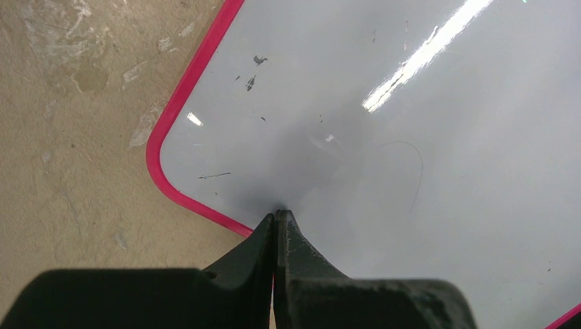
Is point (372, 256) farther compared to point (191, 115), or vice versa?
point (372, 256)

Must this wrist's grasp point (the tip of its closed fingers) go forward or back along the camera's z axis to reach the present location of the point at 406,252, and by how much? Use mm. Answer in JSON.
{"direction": "forward", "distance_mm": 24}

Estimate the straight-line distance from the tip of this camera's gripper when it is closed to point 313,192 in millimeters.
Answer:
21

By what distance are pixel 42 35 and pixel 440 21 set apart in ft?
0.510

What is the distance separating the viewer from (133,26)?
0.112 m

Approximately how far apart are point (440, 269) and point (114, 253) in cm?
18.9

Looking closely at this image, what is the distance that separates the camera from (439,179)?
0.152 m

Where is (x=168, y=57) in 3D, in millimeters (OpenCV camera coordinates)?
(-51, -44, 117)

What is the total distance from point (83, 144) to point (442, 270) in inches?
8.13

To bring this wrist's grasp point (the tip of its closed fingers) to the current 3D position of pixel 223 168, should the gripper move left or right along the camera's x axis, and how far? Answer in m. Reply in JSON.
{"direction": "left", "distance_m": 0.026}

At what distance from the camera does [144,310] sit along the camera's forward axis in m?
0.031

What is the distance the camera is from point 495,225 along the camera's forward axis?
16.9 centimetres

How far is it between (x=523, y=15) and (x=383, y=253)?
0.431ft

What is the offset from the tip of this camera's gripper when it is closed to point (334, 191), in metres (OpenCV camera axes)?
(0.028, -0.012, 0.001)

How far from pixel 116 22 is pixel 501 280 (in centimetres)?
25.3

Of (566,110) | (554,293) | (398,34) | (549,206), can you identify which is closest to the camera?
(398,34)

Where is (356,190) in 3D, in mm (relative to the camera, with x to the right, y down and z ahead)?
(31, 12, 151)

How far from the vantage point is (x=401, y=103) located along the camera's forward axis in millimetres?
133

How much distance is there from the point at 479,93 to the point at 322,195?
0.087 m

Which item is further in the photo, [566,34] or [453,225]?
[453,225]

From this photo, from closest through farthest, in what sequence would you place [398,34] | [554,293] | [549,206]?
1. [398,34]
2. [549,206]
3. [554,293]

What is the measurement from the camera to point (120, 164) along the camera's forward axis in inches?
5.30

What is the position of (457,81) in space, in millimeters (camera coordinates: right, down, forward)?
(73, -38, 131)

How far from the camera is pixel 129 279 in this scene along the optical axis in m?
0.034

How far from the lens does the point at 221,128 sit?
131mm

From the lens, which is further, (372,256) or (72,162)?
(372,256)

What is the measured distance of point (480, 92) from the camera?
0.134 meters
